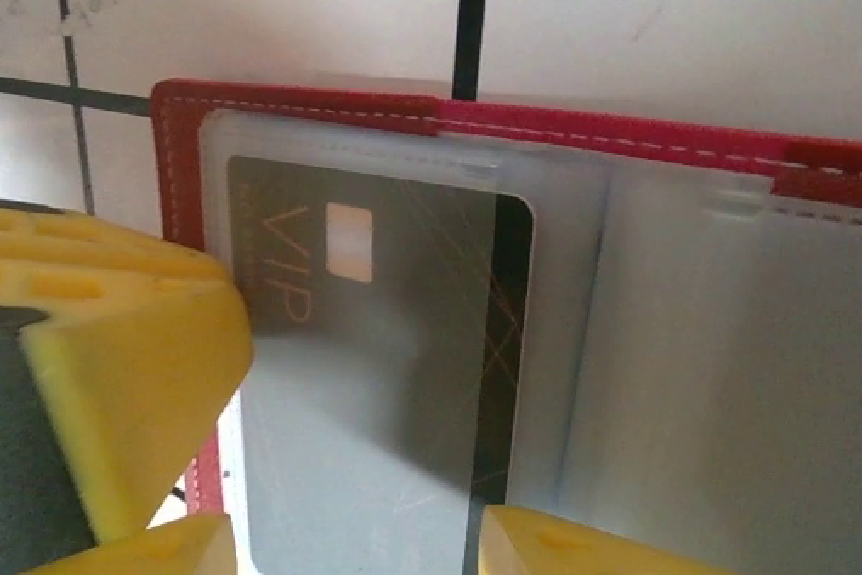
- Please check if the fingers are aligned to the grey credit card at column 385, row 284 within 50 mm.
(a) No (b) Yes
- b
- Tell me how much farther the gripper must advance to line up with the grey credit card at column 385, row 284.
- 0.021 m.
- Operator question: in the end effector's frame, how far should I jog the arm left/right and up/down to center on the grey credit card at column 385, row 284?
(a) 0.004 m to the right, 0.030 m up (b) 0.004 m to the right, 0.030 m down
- a
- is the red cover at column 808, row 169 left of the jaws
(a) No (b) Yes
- a
